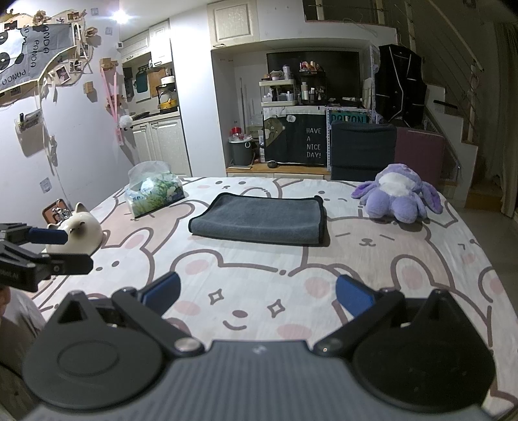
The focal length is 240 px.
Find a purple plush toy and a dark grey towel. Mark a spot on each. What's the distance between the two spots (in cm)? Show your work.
Purple plush toy: at (394, 190), depth ≈ 50.7 cm
Dark grey towel: at (242, 218), depth ≈ 56.8 cm
Gap in the image plane ≈ 37.0 cm
Depth gap = 56.8 - 50.7 = 6.1 cm
Straight-line distance = √(gap in the image plane² + depth gap²) = √(37.0² + 6.1²) = 37.5 cm
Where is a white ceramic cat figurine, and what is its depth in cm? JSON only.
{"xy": [83, 230], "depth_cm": 48.7}
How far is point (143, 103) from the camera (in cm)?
274.8
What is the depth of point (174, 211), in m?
0.664
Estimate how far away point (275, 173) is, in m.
2.296
